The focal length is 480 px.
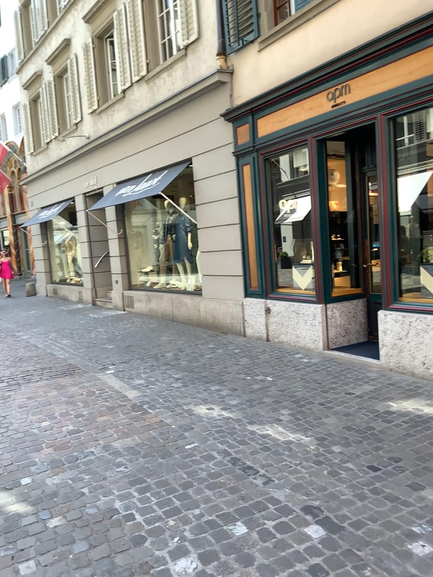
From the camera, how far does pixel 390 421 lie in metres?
3.94

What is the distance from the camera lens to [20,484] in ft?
10.6

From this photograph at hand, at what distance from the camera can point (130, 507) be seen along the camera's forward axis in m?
2.85

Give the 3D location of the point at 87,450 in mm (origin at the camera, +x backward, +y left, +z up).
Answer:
(-3672, 987, -1251)

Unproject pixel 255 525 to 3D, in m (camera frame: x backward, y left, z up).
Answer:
(-2.62, -0.20, -1.30)

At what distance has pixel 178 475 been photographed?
10.5 ft

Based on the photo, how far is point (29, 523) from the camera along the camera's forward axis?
2.78m

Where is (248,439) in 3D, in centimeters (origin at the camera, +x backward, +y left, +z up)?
(-375, -24, -119)

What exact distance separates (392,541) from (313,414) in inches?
68.6

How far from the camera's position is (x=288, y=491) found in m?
2.95

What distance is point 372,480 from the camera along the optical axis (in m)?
3.06

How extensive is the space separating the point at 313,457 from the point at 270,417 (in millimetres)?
827

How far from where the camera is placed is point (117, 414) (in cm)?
444

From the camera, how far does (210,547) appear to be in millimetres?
2457
